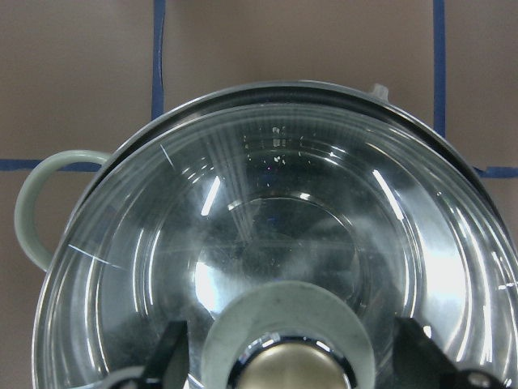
Tell me how far the end effector's fingertips are from the pot handle.
Answer: ~13.8 cm
Estimate how far the lid sits to the left or right of the gripper tips.
Answer: right by 8.6 cm
For the gripper to line up with the lid, what vertical move in the gripper's own frame is needed?
Answer: up by 1.7 cm
